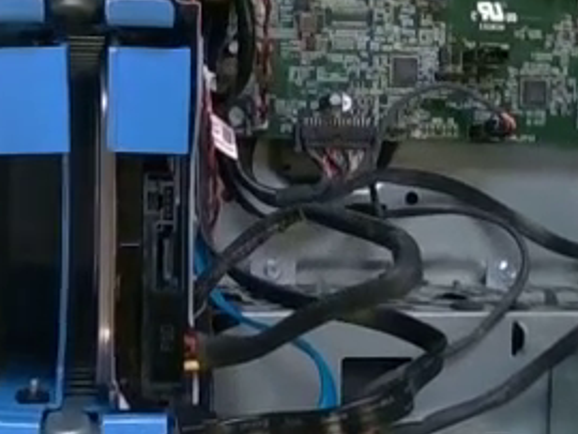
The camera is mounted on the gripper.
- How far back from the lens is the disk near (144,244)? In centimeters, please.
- 21.2 cm
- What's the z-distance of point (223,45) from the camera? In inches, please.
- 12.1 in
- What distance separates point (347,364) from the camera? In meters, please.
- 0.282 m
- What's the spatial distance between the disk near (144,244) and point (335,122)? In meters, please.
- 0.164 m
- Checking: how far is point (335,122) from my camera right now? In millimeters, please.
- 360 mm
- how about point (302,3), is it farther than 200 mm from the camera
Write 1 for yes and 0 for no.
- 1
